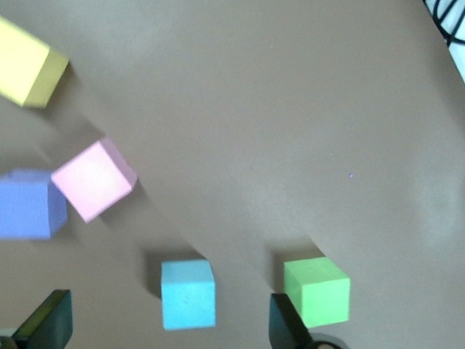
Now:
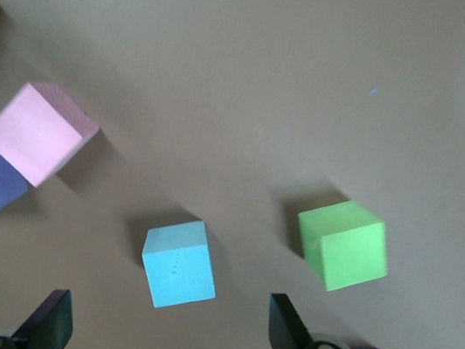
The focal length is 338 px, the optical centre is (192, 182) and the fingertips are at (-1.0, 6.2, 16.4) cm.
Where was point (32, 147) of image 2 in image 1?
[90, 191]
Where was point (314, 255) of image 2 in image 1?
[294, 298]
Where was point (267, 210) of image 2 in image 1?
[260, 256]
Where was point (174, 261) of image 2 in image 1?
[186, 292]
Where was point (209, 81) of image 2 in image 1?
[229, 150]
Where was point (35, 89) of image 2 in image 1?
[102, 147]
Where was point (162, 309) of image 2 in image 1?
[170, 332]
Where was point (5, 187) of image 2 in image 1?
[57, 218]
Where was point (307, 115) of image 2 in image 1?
[300, 186]
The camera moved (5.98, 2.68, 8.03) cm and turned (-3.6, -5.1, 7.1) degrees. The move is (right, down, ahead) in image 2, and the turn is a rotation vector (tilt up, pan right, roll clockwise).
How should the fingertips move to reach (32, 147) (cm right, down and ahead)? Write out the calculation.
In image 1: (90, 191)
Lens distortion: small
Without the rotation = (90, 191) rotated by (3.6, 5.1, -7.1) degrees = (123, 180)
Shift in x = 123 − 32 = 91 px
Pixels from centre = 123 − 192 = -69 px
Depth = (focal length × move right − pixels from centre × move ahead) / shift = (338 × 5.98 − (-69) × 8.03) / 91 = (2021.24 − (-554.07)) / 91 = 2575.31 / 91 = 28.3 cm
Right of the camera = (x − centre x) × depth / focal length = (32 − 192) × 28.3 / 338 = -13.4 cm
Down from the camera = (y − centre y) × depth / focal length = (147 − 182) × 28.3 / 338 = -2.9 cm
Offset = (right, down, depth) − fingertips = (-13.4, -2.9, 28.3) − (-1.0, 6.2, 16.4) = (-12.4, -9.1, 11.9) cm
Between the fingers? no
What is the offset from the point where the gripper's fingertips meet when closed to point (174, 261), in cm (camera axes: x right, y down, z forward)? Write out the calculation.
In image 1: (186, 292)
Lens distortion: small
Without the rotation = (186, 292) rotated by (3.6, 5.1, -7.1) degrees = (228, 267)
Shift in x = 228 − 174 = 54 px
Pixels from centre = 228 − 192 = 36 px
Depth = (focal length × move right − pixels from centre × move ahead) / shift = (338 × 5.98 − 36 × 8.03) / 54 = (2021.24 − 289.08) / 54 = 1732.16 / 54 = 32.1 cm
Right of the camera = (x − centre x) × depth / focal length = (174 − 192) × 32.1 / 338 = -1.7 cm
Down from the camera = (y − centre y) × depth / focal length = (261 − 182) × 32.1 / 338 = 7.5 cm
Offset = (right, down, depth) − fingertips = (-1.7, 7.5, 32.1) − (-1.0, 6.2, 16.4) = (-0.7, 1.3, 15.7) cm
Between the fingers? no
